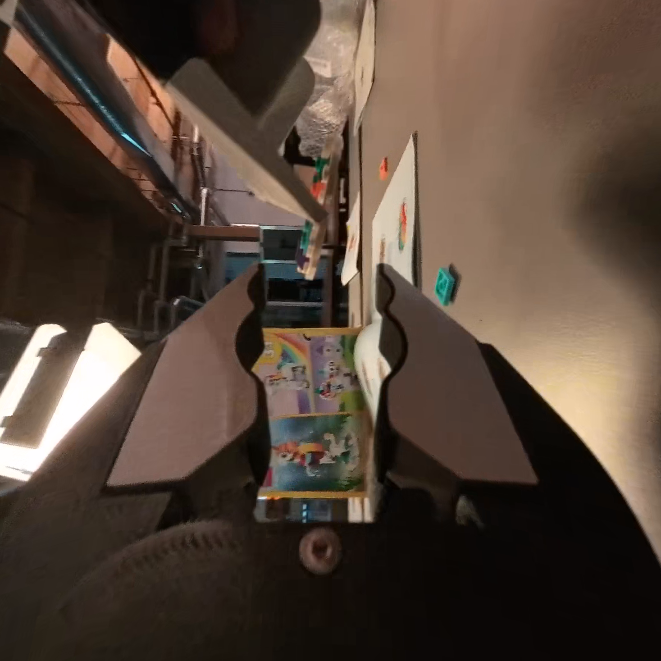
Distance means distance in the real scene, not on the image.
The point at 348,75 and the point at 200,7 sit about 59 centimeters from each other.
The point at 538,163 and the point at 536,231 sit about 2 centimeters from each other.
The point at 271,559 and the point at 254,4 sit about 15 centimeters from each other.
